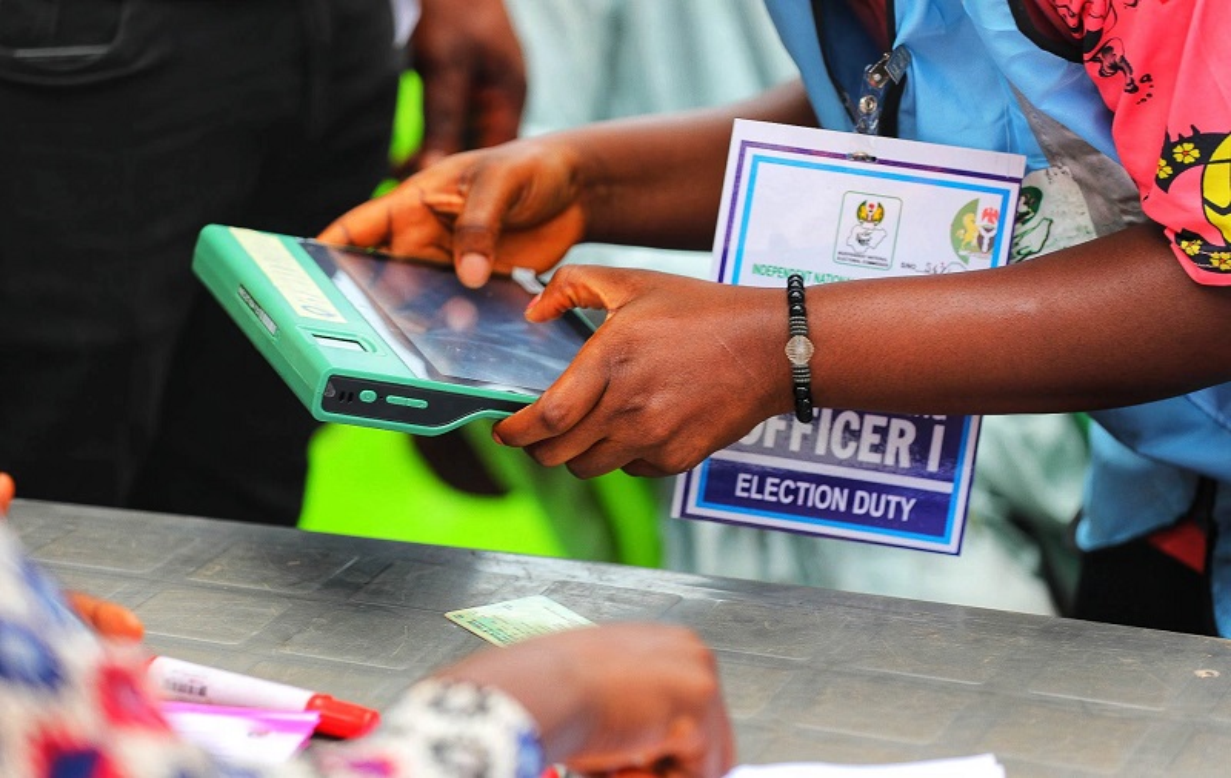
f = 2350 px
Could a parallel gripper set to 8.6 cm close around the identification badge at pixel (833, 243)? no
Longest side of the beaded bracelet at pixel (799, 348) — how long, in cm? I make the beaded bracelet at pixel (799, 348) about 6.9 cm.
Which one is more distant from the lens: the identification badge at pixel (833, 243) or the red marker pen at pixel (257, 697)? The identification badge is further.
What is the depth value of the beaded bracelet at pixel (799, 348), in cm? About 108.1 cm.
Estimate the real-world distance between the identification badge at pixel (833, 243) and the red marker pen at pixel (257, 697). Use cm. roughly 37.3 cm
